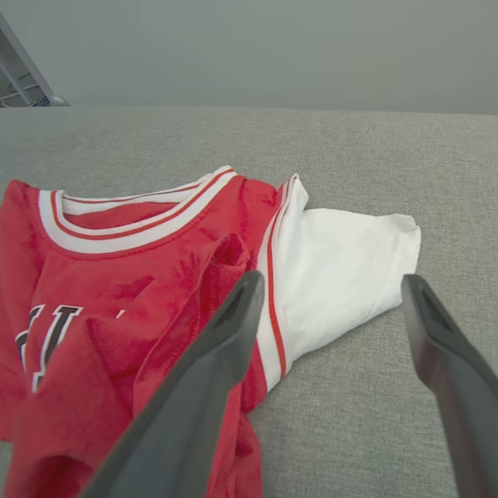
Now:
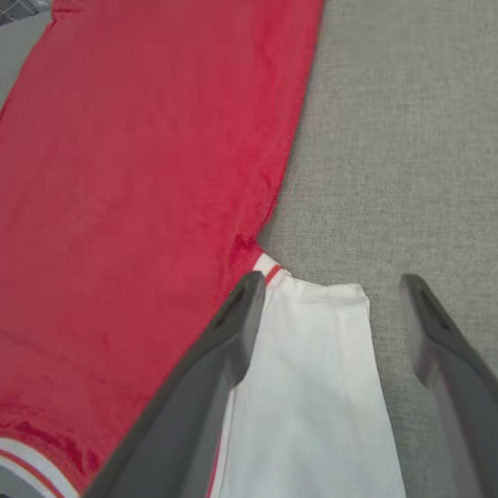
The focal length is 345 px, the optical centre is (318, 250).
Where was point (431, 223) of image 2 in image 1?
[475, 335]
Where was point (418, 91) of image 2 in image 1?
[447, 226]
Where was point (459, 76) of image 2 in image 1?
[478, 220]
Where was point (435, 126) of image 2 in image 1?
[465, 255]
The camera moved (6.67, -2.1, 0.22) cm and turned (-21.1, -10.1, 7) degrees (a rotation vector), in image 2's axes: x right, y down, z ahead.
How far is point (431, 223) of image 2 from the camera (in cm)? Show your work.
Match in image 1: (475, 335)
Lens distortion: small
Without the rotation = (475, 335) rotated by (21.1, 10.1, -7) degrees = (556, 183)
Shift in x = 556 - 431 = 125 px
Pixels from centre = 556 - 318 = 238 px
Depth = (focal length * move right - pixels from centre * move ahead) / shift = (345 * 6.67 - 238 * 0.22) / 125 = (2301.15 - 52.36) / 125 = 2248.79 / 125 = 18.0 cm
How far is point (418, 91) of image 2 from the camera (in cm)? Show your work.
Match in image 1: (447, 226)
Lens distortion: small
Without the rotation = (447, 226) rotated by (21.1, 10.1, -7) degrees = (530, 55)
Shift in x = 530 - 418 = 112 px
Pixels from centre = 530 - 318 = 212 px
Depth = (focal length * move right - pixels from centre * move ahead) / shift = (345 * 6.67 - 212 * 0.22) / 112 = (2301.15 - 46.64) / 112 = 2254.51 / 112 = 20.1 cm
